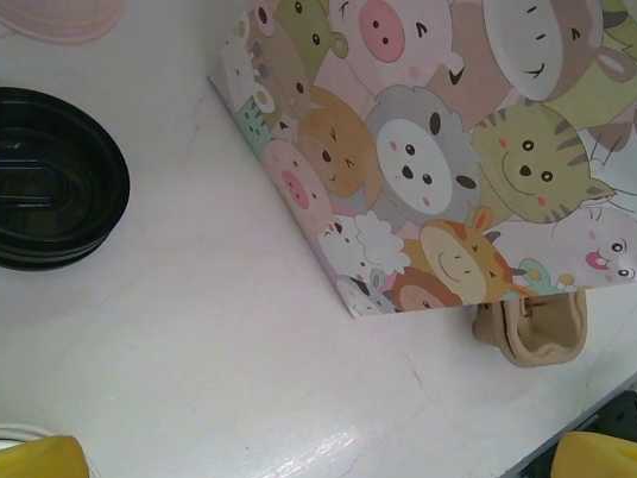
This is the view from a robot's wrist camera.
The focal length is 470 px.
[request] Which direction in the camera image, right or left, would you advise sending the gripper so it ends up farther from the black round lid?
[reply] Right.
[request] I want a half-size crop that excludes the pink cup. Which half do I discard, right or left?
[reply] Left.
